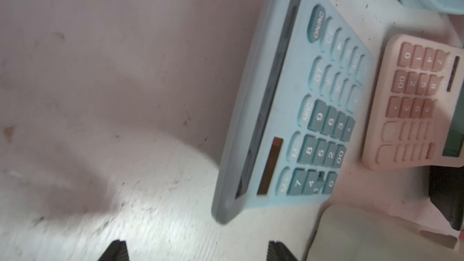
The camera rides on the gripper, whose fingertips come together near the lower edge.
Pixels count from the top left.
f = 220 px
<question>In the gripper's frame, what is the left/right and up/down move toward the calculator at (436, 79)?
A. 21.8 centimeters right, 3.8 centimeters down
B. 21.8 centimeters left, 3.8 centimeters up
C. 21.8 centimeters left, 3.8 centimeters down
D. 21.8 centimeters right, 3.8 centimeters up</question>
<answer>D</answer>
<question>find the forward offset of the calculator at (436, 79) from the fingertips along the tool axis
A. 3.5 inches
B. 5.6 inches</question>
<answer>B</answer>
